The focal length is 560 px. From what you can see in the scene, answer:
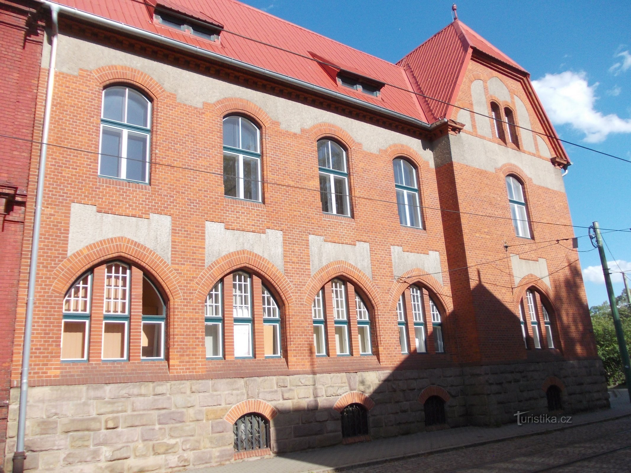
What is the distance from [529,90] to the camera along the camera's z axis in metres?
21.4

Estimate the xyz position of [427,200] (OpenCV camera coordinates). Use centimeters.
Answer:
(353, -113, 1756)

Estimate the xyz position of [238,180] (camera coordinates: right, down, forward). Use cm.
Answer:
(-192, -141, 1394)

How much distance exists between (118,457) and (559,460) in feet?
27.6

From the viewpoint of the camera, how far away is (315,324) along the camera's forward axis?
559 inches

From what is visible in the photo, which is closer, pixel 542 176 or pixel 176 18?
pixel 176 18

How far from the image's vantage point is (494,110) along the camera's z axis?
20281 millimetres

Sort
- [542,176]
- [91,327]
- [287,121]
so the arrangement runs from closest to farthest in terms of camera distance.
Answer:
1. [91,327]
2. [287,121]
3. [542,176]

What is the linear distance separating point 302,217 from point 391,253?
305cm

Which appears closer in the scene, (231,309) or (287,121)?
(231,309)

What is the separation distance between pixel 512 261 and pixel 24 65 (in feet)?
48.3

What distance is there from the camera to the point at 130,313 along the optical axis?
11383 millimetres

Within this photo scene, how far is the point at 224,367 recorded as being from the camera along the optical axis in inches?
479

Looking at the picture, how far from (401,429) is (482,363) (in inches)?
128

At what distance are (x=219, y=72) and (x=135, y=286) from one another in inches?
235

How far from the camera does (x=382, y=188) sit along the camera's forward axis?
16500mm

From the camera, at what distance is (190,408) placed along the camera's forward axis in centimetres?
1135

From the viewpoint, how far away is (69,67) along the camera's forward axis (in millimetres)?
11883

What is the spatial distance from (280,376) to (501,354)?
7.42 meters

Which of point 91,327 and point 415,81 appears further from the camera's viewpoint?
point 415,81

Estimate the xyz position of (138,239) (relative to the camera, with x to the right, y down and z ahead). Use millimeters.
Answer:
(-3729, 53, 11734)

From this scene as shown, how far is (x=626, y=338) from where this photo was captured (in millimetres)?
39281

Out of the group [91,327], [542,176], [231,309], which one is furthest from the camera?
[542,176]
